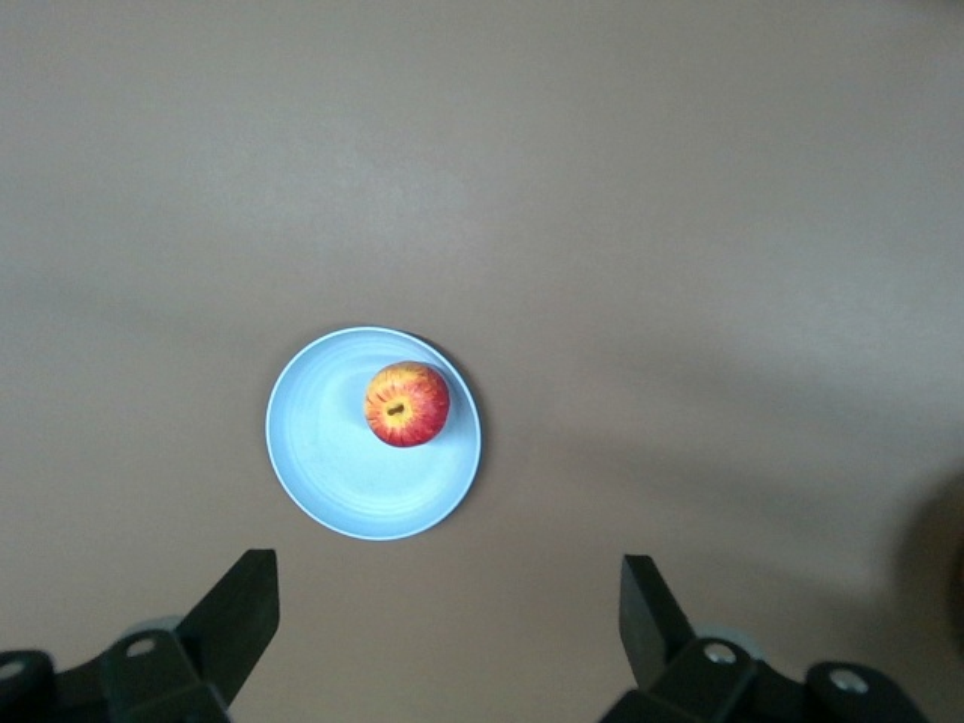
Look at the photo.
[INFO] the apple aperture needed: 71 millimeters
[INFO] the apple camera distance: 486 millimeters
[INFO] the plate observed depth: 560 millimeters
